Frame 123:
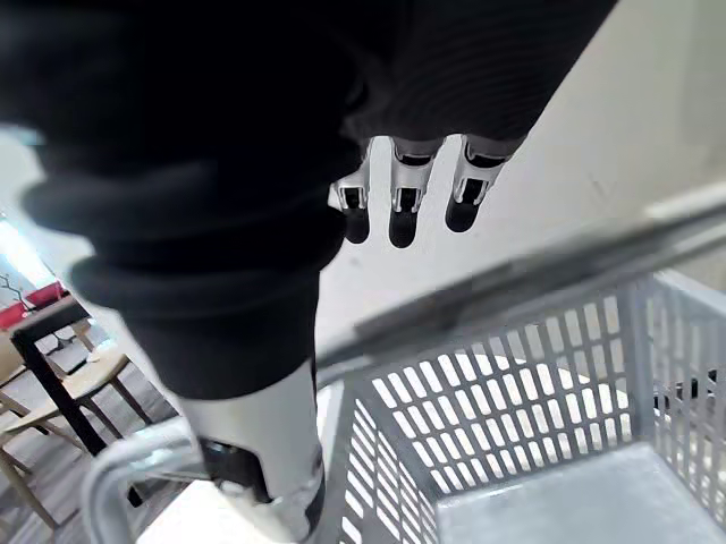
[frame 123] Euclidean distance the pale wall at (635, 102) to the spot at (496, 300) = 49 cm
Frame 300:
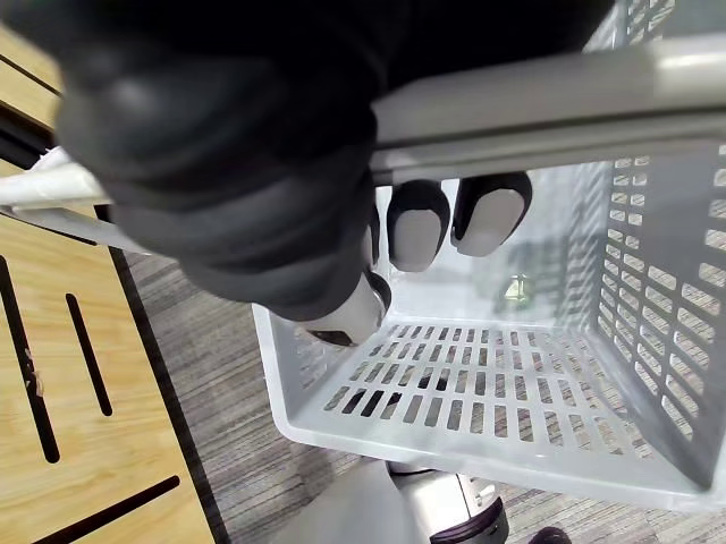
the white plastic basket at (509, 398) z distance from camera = 23 cm
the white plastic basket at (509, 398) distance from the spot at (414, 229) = 19 cm
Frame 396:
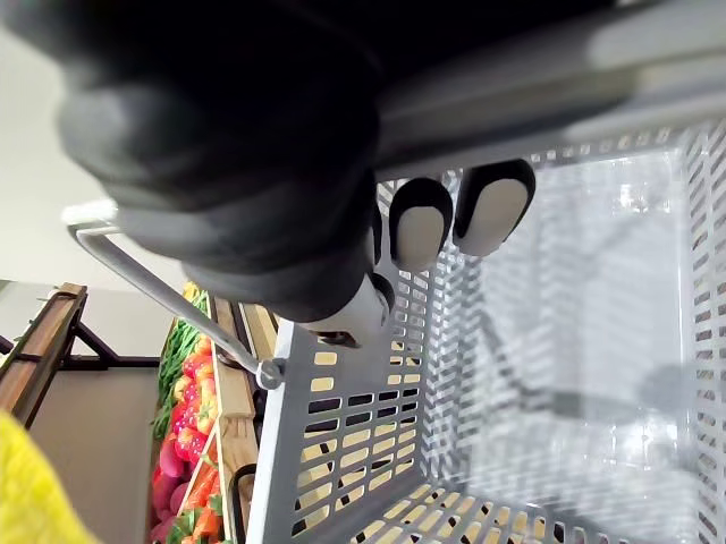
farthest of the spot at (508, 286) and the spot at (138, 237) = The spot at (508, 286)
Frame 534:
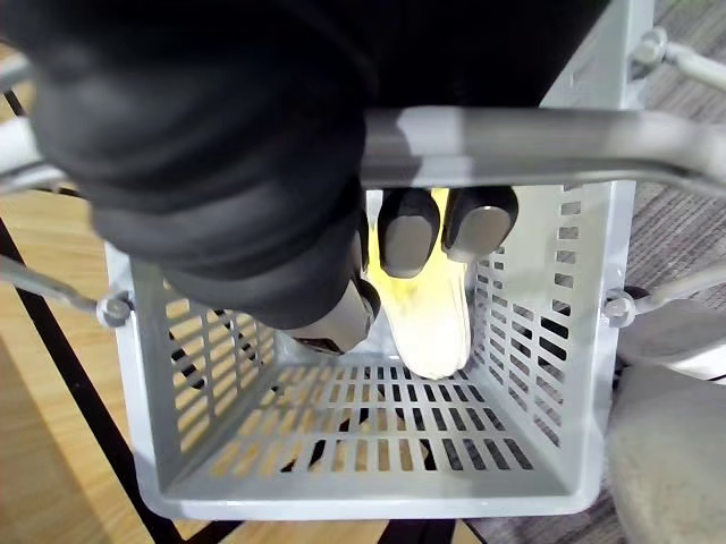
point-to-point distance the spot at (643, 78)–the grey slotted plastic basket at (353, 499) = 24 cm
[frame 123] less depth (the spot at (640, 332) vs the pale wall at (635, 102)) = The spot at (640, 332)
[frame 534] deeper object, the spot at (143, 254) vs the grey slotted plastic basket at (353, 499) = The grey slotted plastic basket at (353, 499)
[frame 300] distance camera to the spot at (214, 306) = 73 cm
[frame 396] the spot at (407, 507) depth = 25 cm
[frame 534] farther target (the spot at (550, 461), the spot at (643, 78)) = The spot at (550, 461)
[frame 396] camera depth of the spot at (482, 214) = 10 cm
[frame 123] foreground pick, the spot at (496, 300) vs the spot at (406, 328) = The spot at (496, 300)
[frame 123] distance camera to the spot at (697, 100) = 43 cm
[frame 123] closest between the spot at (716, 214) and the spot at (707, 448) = The spot at (716, 214)
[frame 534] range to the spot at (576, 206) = 19 cm
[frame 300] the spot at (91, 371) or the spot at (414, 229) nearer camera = The spot at (414, 229)
